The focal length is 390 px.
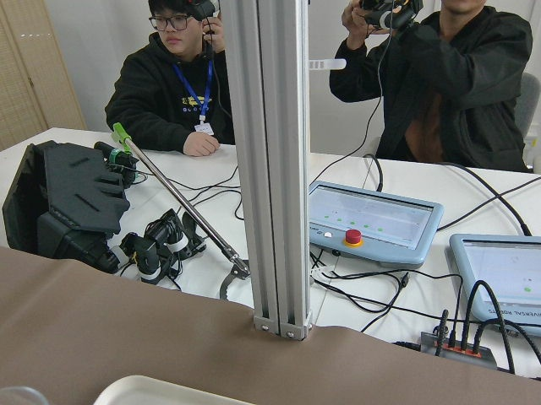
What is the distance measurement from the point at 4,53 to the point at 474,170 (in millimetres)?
2074

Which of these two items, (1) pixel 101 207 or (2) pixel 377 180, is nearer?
(1) pixel 101 207

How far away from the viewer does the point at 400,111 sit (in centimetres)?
130.3

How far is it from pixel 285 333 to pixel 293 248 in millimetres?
128

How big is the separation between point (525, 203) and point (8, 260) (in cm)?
101.6

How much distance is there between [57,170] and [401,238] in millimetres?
677

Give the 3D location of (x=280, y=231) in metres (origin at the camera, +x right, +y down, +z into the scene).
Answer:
(0.009, 0.031, 0.395)

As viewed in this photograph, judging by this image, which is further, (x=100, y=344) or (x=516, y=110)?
(x=516, y=110)

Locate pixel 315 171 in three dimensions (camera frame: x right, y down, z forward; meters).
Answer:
(0.120, -0.080, 1.060)

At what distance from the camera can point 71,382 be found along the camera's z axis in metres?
0.44

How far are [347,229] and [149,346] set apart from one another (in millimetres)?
442

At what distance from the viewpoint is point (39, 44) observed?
207.2 centimetres

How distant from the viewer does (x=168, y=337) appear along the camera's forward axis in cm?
48.4

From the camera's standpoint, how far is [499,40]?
43.04 inches

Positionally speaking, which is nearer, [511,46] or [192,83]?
[511,46]

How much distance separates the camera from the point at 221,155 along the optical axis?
46.99 inches

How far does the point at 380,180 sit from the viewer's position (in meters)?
0.96

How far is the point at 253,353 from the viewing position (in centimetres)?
45.6

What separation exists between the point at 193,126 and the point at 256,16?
1165 millimetres

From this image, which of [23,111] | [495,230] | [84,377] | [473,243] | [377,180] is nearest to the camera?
[84,377]

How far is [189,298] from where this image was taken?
1.762ft

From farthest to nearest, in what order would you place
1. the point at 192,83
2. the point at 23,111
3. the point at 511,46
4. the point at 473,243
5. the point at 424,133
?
the point at 23,111 > the point at 192,83 > the point at 424,133 > the point at 511,46 > the point at 473,243

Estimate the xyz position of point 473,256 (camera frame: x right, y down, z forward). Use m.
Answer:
(0.359, 0.099, 0.694)
